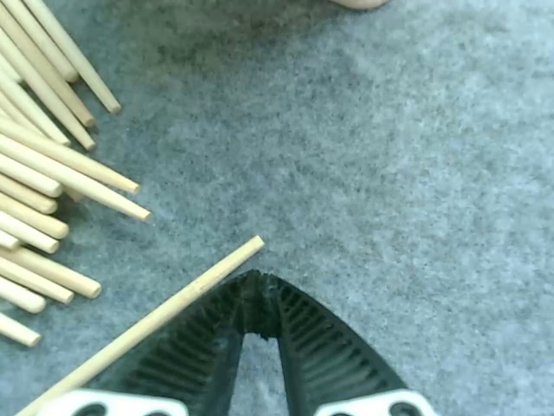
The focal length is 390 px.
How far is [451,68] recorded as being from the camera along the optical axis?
0.156m

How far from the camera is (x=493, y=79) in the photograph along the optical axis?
15.6 cm

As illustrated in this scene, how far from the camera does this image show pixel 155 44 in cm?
15.3

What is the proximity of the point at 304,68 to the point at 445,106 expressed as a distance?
0.057 m

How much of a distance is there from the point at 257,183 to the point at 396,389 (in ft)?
0.284

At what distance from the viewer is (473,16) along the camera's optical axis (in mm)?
160

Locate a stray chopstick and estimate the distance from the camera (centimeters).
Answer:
(139,328), 13.0 centimeters

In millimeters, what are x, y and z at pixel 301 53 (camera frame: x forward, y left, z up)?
(155, -6, 61)

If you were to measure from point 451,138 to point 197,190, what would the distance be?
0.324 ft

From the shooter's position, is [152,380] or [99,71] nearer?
[152,380]

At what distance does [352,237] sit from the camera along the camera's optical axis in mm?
143

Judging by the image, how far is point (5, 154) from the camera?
130 mm

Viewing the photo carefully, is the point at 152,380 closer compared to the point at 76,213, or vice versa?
the point at 152,380

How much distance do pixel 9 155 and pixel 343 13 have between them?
0.133m

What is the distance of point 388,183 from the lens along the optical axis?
0.147 m

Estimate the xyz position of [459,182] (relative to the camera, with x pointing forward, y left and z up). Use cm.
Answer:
(14.8, -6.5, 1.0)

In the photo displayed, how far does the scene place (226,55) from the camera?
6.03 inches
